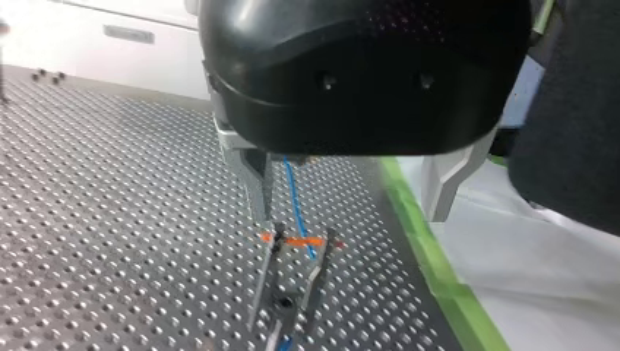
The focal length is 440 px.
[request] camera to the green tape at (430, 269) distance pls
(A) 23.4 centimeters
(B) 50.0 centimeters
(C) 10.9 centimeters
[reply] (B) 50.0 centimeters
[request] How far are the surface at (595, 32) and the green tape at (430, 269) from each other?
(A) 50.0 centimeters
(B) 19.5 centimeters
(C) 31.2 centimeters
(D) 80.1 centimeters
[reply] (A) 50.0 centimeters
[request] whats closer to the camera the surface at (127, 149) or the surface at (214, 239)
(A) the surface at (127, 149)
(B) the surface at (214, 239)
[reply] (B) the surface at (214, 239)
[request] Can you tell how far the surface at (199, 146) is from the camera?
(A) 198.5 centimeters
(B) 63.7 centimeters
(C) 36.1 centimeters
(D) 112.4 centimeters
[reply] (B) 63.7 centimeters
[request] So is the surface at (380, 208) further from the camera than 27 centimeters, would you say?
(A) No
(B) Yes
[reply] (B) Yes
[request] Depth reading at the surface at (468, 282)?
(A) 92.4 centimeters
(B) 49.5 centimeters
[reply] (B) 49.5 centimeters
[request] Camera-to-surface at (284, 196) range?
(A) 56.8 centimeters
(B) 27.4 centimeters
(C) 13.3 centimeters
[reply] (A) 56.8 centimeters
